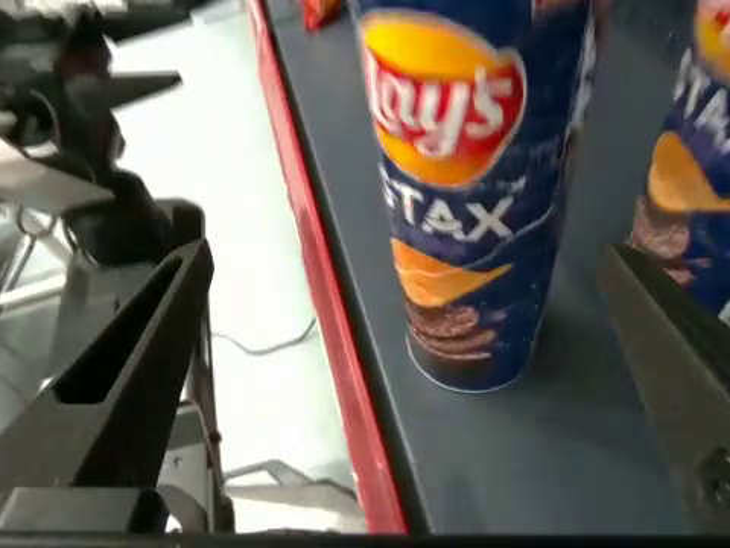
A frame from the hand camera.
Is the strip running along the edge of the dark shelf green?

No, it's red.

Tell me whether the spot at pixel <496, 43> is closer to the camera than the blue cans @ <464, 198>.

yes

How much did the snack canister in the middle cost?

The photo doesn't show its price.

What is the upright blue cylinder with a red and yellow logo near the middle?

A canister of Lay's Stax chips

